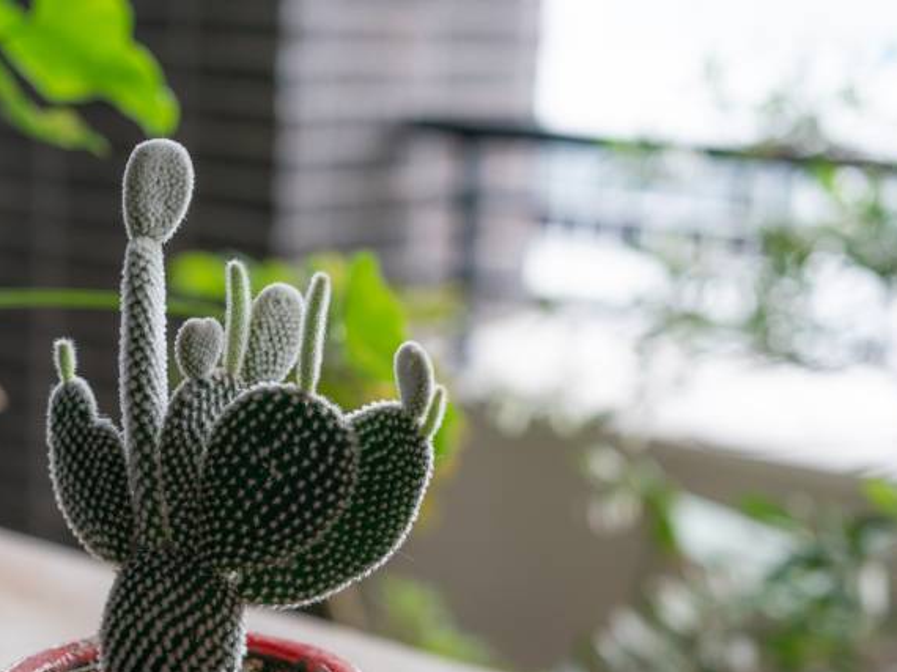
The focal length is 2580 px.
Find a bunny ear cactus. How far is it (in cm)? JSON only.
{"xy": [227, 460], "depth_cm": 63.0}
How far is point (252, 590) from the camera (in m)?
0.66
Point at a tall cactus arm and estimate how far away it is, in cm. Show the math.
Position in the image: (147, 310)
Edges: (143, 535), (156, 139)
Size in pixels = sqrt((156 - 143)^2 + (535 - 139)^2) = 396 px
Physical size: about 10.0 cm
Distance = focal length * physical size / size in pixels = 2580 * 10.0 / 396 = 65.2 cm
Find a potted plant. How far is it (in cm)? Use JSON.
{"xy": [175, 663], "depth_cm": 66.0}
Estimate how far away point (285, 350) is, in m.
0.66
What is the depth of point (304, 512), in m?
0.63
